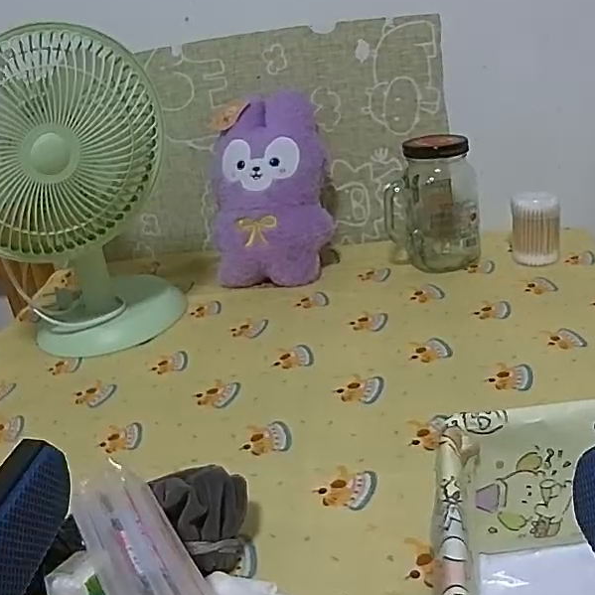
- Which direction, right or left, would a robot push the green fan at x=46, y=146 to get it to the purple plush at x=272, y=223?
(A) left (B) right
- B
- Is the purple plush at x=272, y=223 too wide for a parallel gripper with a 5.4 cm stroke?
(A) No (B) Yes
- B
